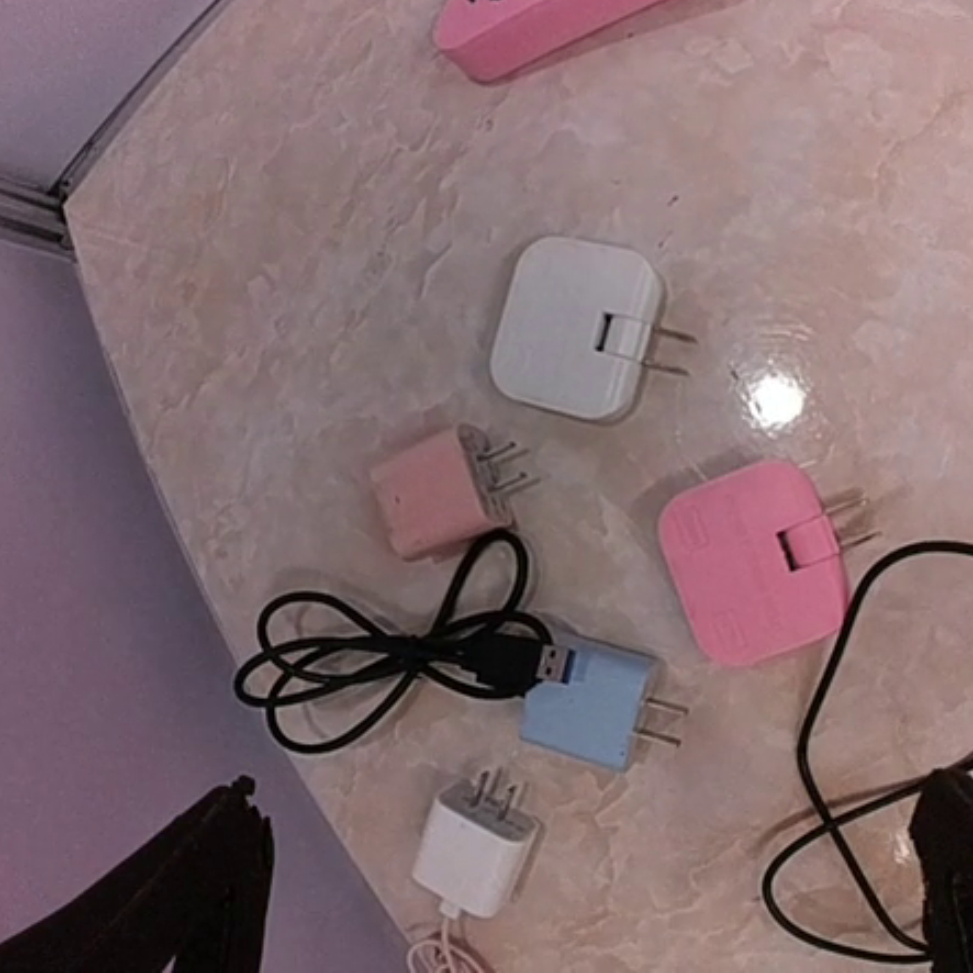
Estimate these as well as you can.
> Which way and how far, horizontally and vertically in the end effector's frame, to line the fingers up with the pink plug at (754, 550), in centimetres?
right by 6.0 centimetres, down by 5.9 centimetres
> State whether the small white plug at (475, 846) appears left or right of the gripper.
left
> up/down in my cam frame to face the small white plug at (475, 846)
down
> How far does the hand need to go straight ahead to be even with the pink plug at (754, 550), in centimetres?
about 15.5 centimetres
